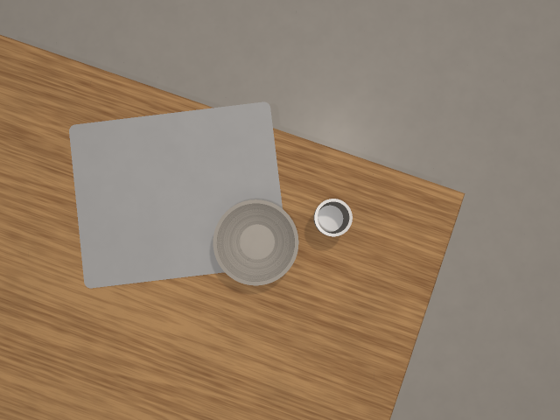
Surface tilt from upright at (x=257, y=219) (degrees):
44 degrees
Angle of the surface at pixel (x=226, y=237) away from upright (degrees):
39 degrees
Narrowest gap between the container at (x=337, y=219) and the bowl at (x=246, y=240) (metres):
0.025 metres
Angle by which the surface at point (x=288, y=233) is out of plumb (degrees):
36 degrees
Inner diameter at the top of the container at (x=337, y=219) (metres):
0.041 metres
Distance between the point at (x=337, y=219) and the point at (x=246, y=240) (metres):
0.129 metres
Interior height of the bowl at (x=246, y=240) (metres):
0.034 metres
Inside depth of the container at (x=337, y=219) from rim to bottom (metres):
0.046 metres
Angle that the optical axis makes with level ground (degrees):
87 degrees
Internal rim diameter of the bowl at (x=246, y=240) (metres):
0.103 metres
